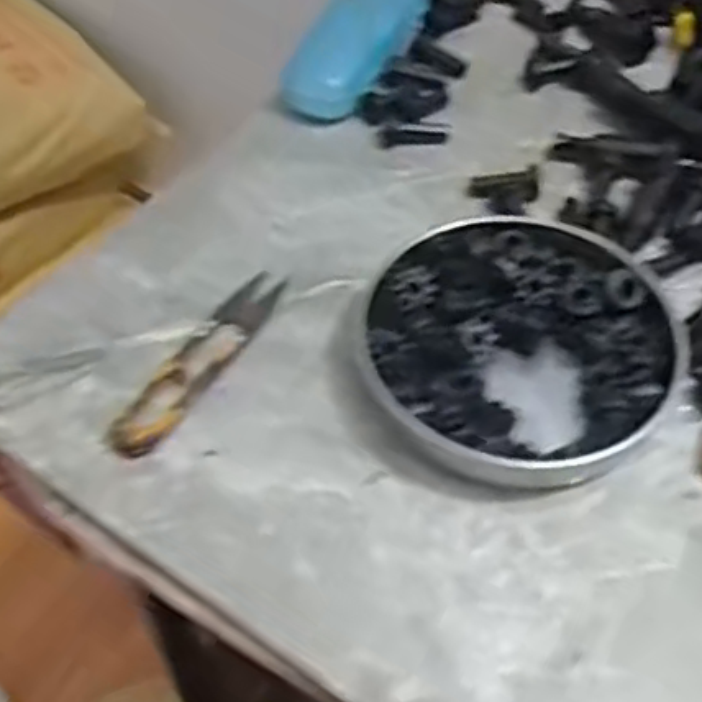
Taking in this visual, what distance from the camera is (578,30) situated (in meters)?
0.614

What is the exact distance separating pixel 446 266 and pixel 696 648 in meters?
0.197

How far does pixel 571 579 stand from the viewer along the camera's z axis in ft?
1.239

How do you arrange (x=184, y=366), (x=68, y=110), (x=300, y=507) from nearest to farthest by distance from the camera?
1. (x=300, y=507)
2. (x=184, y=366)
3. (x=68, y=110)

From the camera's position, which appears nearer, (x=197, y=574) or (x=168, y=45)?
(x=197, y=574)

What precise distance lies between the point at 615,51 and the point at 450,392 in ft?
1.040

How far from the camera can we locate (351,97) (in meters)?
0.566

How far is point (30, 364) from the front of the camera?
1.466 feet

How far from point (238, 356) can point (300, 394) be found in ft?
0.128

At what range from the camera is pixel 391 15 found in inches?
23.62

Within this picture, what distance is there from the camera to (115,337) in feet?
1.529

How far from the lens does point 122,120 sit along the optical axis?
4.122 feet

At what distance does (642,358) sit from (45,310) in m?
0.283

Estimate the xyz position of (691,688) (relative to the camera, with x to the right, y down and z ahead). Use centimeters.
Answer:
(12.2, 12.0, 35.1)

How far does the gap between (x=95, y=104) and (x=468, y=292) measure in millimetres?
927

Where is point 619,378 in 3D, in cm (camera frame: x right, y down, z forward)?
(11.9, 1.2, 42.6)

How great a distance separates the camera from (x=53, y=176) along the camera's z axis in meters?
1.229

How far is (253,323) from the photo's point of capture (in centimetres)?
46.1

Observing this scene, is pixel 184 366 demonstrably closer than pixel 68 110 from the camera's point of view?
Yes

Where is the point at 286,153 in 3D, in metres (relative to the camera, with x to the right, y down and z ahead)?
(-0.038, -0.115, 0.546)

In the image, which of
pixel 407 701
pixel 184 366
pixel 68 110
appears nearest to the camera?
pixel 407 701

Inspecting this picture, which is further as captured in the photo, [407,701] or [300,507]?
[300,507]

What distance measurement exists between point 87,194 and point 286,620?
1.014m
